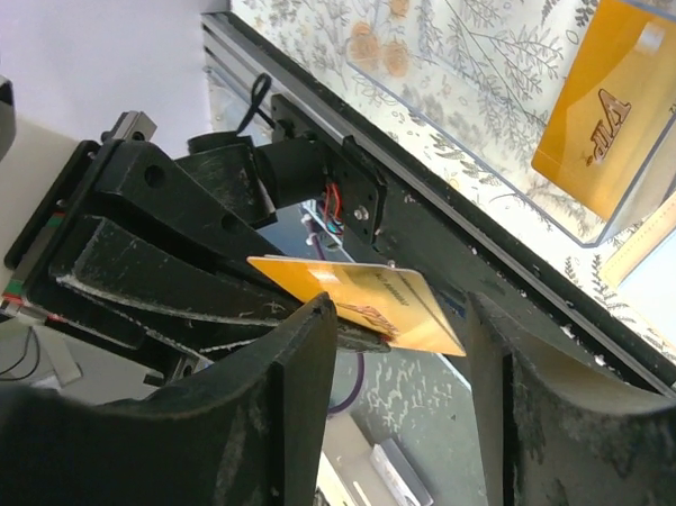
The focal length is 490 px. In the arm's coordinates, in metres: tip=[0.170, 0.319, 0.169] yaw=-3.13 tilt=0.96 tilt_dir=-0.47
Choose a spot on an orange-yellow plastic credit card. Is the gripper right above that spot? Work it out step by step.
Orange-yellow plastic credit card: pixel (379, 295)
Spot straight below the gripper: (425, 289)
Offset right in the picture ≈ -0.014 m
Offset up in the picture ≈ -0.007 m
Picture right, in the arm's axes = (cos(yaw), sin(yaw)) = (cos(-3.13), sin(-3.13)) = (-1.000, -0.012)
Picture up, in the arm's axes = (-sin(yaw), cos(yaw)) = (0.012, -1.000)
Move = offset right × picture right + offset up × picture up = -0.014 × (-1.000, -0.012) + (-0.007) × (0.012, -1.000) = (0.014, 0.007) m
Target = tip + move = (0.170, 0.319) + (0.014, 0.007) = (0.184, 0.326) m
Length of the move = √(0.014² + 0.007²) = 0.016 m
Lined up (within 0.02 m)? 0.016 < 0.02, so yes
